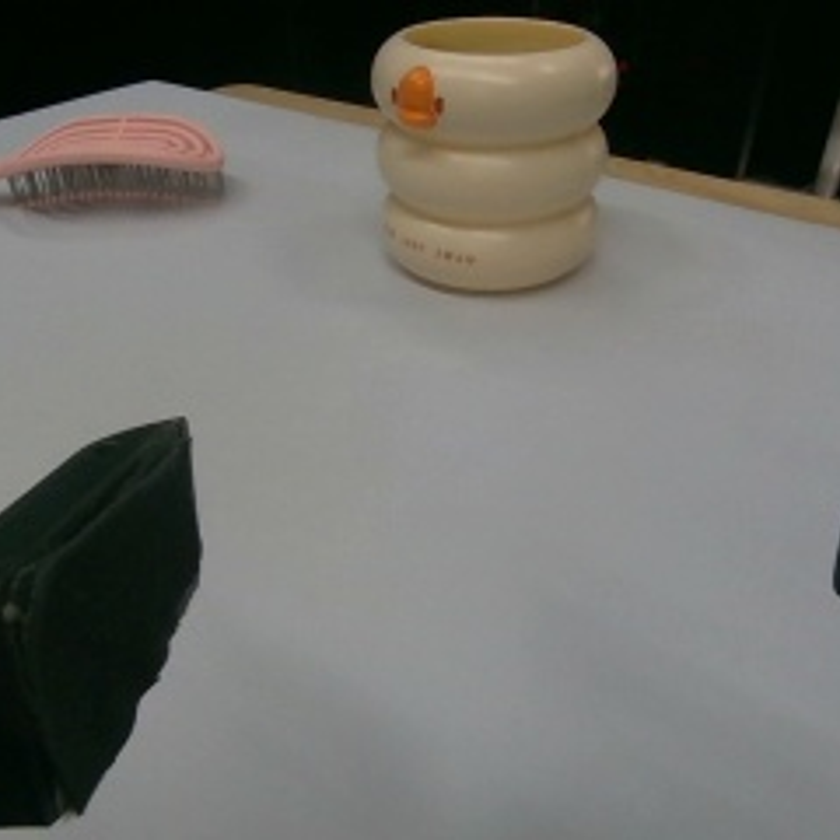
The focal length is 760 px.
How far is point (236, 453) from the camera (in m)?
0.255
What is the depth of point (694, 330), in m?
0.317
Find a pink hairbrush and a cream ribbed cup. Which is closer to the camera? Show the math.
Pink hairbrush: at (33, 166), depth ≈ 41.1 cm
Cream ribbed cup: at (495, 152), depth ≈ 30.2 cm
Depths: 30.2 < 41.1
Closer: cream ribbed cup
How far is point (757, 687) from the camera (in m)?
0.183
